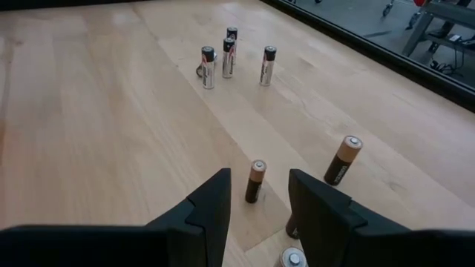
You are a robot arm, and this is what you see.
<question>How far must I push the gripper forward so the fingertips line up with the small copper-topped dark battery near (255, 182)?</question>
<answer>0.048 meters</answer>
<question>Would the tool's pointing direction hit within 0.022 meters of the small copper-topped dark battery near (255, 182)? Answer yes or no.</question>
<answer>No</answer>
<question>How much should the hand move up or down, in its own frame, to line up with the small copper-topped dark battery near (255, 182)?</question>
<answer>Down 0.032 meters</answer>
